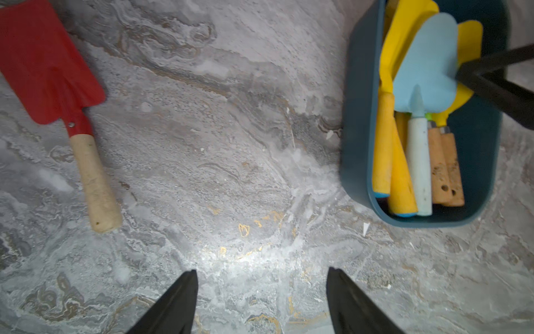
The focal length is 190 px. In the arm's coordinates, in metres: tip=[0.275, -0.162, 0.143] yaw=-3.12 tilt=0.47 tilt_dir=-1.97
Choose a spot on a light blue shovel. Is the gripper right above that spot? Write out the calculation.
Light blue shovel: at (427, 66)
Going straight down, the gripper lands at: (240, 211)
Offset right in the picture: about 0.191 m
Offset up in the picture: about 0.147 m
Picture right, in the arm's axes = (cos(yaw), sin(yaw)) = (cos(-3.12), sin(-3.12)) = (-1.000, -0.022)
Picture up, in the arm's axes = (-sin(yaw), cos(yaw)) = (0.022, -1.000)
Move = offset right * picture right + offset up * picture up = 0.191 * (-1.000, -0.022) + 0.147 * (0.022, -1.000) = (-0.188, -0.151) m
Target = tip + move = (0.275, -0.162) + (-0.188, -0.151) = (0.087, -0.313) m
Distance to move = sqrt((-0.188)^2 + (-0.151)^2) = 0.241 m
Lined up (within 0.02 m)? 0.241 >= 0.02, so no
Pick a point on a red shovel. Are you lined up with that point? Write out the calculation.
Red shovel: at (49, 66)
Going straight down, the gripper lands at: (240, 211)
Offset right in the picture: about -0.178 m
Offset up in the picture: about 0.141 m
Picture right, in the arm's axes = (cos(yaw), sin(yaw)) = (cos(-3.12), sin(-3.12)) = (-1.000, -0.022)
Picture up, in the arm's axes = (-sin(yaw), cos(yaw)) = (0.022, -1.000)
Move = offset right * picture right + offset up * picture up = -0.178 * (-1.000, -0.022) + 0.141 * (0.022, -1.000) = (0.181, -0.137) m
Target = tip + move = (0.275, -0.162) + (0.181, -0.137) = (0.456, -0.299) m
Distance to move = sqrt(0.181^2 + (-0.137)^2) = 0.227 m
Lined up (within 0.02 m)? 0.227 >= 0.02, so no
